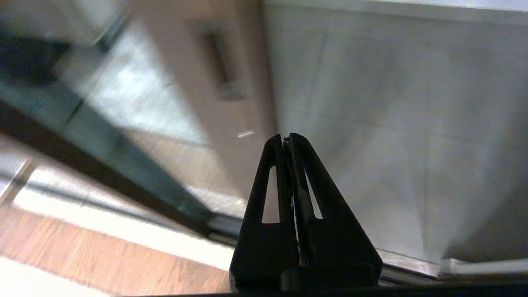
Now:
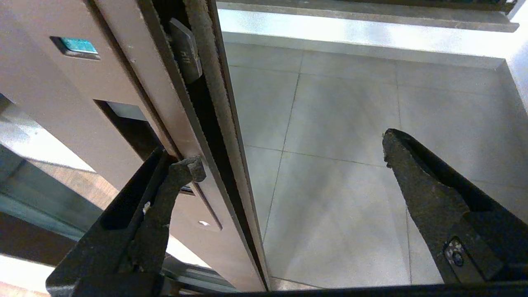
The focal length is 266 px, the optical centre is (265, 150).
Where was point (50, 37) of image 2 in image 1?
out of view
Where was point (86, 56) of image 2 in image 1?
out of view
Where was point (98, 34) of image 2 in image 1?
out of view
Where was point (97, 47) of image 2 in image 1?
out of view
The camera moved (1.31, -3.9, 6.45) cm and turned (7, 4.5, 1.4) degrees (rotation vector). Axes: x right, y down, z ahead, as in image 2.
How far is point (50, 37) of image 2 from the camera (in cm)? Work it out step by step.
In image 1: out of view, so can't triangulate
Estimated depth ≈ 15.1 cm
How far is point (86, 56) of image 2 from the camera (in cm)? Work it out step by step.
In image 1: out of view, so can't triangulate
Estimated depth ≈ 15.6 cm
